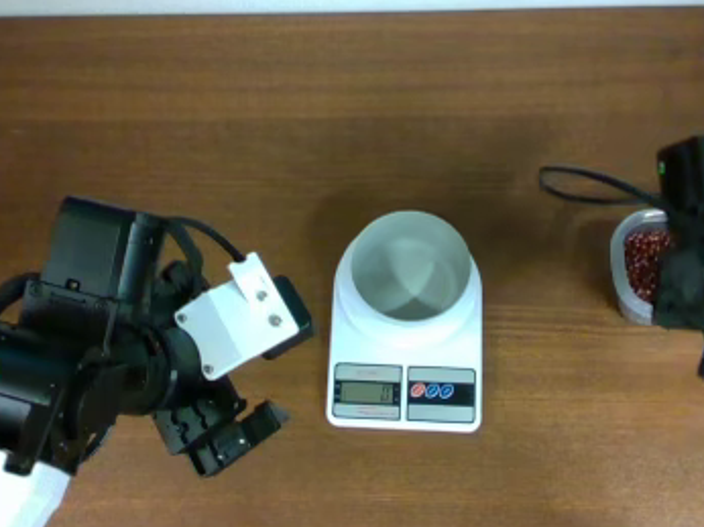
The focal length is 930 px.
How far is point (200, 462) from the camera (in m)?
0.63
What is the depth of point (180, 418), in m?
0.61
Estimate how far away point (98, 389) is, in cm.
46.8
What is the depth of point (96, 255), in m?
0.50
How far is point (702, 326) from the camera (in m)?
0.73
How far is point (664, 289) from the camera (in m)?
0.75
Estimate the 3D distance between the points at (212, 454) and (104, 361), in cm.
15.8
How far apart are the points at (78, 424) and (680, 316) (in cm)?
49.2
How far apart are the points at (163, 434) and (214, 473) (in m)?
0.04
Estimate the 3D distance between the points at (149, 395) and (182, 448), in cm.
6.3
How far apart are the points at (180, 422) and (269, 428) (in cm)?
5.9
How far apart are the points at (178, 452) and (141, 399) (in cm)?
6.7
